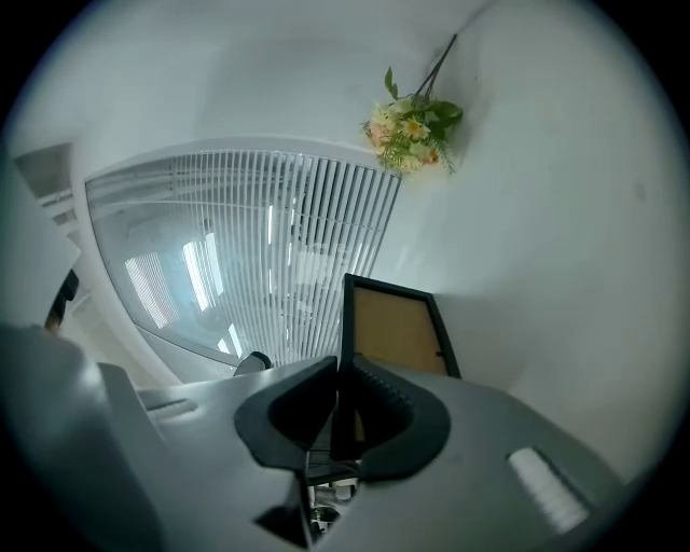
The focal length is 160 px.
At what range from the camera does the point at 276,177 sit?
0.38 meters

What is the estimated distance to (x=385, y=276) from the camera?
363 millimetres

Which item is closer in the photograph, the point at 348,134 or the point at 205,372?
the point at 348,134

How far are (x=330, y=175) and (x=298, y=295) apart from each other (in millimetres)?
403

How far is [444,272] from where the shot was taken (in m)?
0.17

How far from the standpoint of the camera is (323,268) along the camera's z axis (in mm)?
513

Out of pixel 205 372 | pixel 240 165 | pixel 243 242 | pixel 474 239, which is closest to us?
pixel 474 239

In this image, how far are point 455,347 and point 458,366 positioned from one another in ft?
0.05

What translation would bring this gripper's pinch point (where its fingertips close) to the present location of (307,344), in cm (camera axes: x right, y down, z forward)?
(-16.4, 27.3, 60.8)

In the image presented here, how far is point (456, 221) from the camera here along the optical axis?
155mm

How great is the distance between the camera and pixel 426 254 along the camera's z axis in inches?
8.24

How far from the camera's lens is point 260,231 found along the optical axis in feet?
1.47

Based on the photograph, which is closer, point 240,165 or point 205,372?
point 240,165

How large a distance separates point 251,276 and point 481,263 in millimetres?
604

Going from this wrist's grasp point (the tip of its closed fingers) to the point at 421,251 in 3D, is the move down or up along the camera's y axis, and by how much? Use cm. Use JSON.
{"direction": "up", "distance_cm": 8.6}

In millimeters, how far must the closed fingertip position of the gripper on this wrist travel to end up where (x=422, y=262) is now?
176

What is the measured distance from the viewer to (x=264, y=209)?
0.42m

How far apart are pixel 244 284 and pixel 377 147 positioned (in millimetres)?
588

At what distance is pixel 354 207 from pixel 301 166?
17.5 centimetres

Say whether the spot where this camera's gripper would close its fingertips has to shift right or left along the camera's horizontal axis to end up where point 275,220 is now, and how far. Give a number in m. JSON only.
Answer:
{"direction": "left", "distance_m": 0.191}

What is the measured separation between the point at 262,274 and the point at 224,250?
15.5 cm

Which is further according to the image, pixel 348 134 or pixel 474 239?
pixel 348 134

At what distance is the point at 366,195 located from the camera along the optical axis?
401 millimetres

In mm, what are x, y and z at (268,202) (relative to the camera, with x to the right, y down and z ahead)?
(-210, -201, 408)

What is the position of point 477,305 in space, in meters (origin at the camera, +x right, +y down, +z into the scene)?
(0.108, 0.026, 0.111)

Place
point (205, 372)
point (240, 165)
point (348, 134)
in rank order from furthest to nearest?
point (205, 372)
point (240, 165)
point (348, 134)

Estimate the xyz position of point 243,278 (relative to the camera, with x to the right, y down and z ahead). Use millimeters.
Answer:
(-364, 15, 530)
